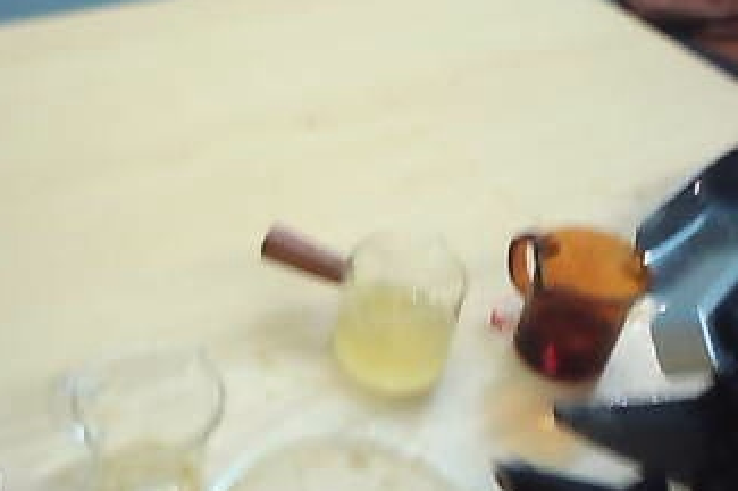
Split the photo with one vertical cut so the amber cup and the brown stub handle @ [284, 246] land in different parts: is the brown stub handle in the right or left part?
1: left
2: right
1
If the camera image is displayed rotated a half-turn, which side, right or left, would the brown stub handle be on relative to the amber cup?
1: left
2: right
2
